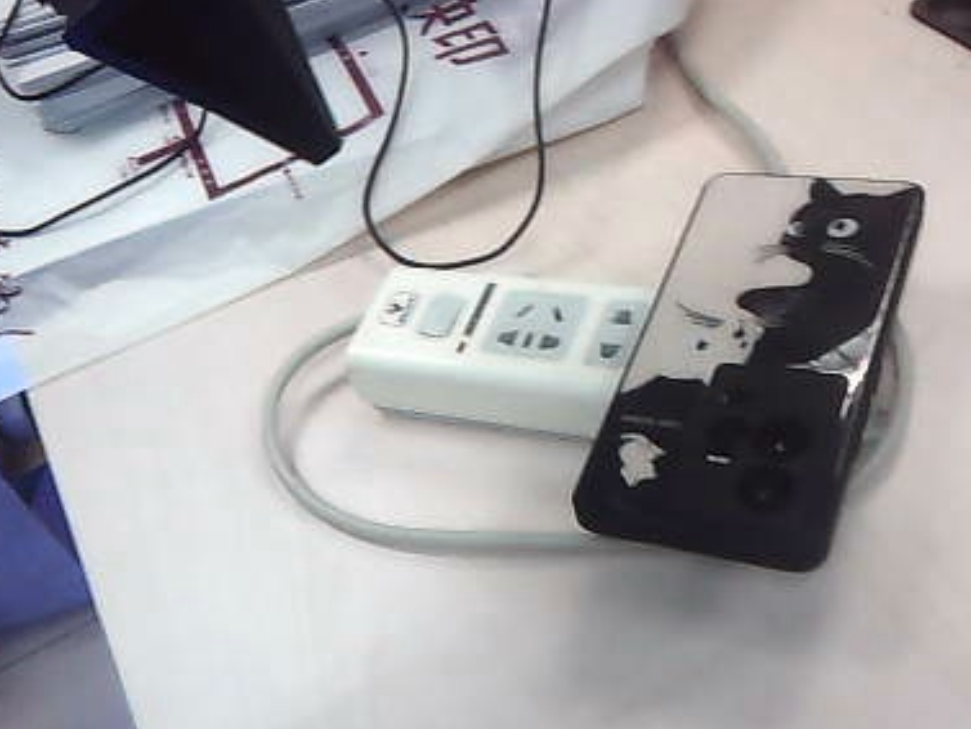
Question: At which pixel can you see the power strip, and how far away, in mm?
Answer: [495, 349], 444 millimetres

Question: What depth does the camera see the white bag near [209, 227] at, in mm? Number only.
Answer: 572

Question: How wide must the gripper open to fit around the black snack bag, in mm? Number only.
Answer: Not in the image.

